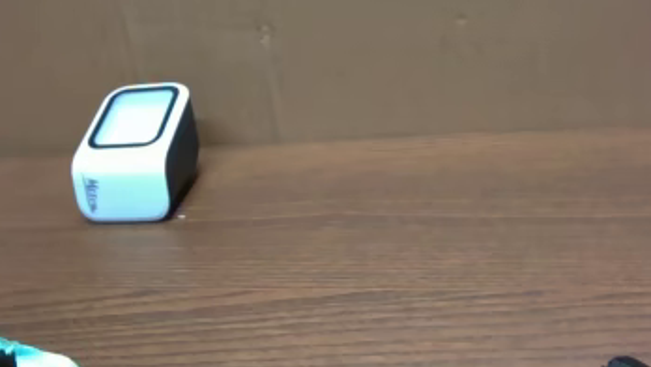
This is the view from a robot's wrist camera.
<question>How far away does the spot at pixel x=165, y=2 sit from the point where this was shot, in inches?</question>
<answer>23.9 in</answer>
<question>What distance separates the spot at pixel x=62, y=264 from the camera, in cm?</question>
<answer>48.6 cm</answer>
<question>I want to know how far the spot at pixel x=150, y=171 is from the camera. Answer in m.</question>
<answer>0.509 m</answer>
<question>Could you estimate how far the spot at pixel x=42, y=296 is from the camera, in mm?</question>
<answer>449 mm</answer>
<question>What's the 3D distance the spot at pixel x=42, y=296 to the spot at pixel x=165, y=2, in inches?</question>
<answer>12.4 in</answer>
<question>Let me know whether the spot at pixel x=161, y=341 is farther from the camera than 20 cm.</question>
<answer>Yes</answer>
